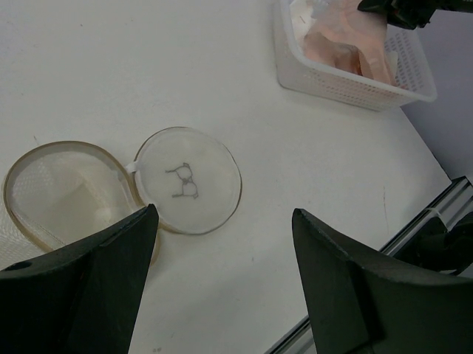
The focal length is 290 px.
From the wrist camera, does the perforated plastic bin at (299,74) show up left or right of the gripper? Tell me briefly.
Right, judging by the image.

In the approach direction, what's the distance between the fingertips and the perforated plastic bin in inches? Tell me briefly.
About 15.1in.

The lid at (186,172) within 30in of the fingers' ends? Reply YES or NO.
YES.

